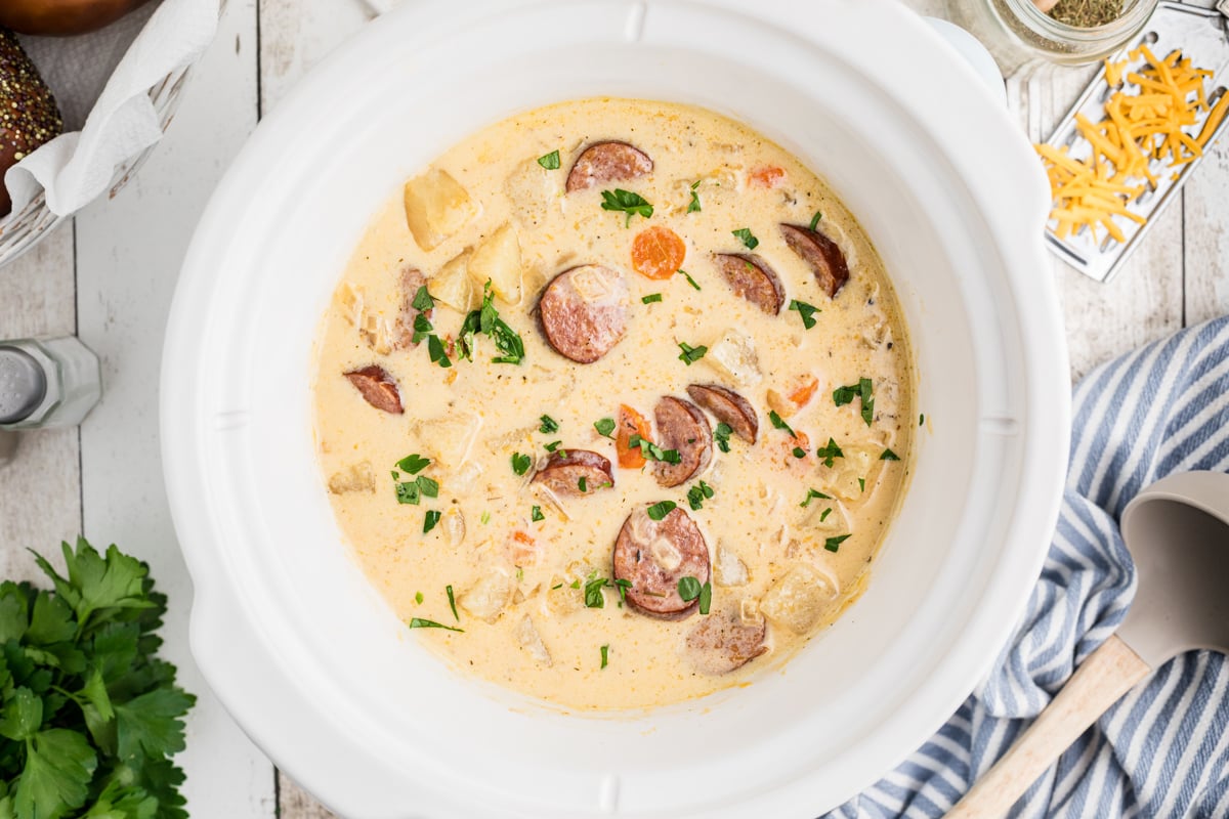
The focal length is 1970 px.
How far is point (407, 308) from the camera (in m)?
0.736
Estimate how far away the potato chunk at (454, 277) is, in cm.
72.9
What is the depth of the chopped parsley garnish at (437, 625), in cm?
75.5
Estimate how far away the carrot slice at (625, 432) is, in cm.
73.1
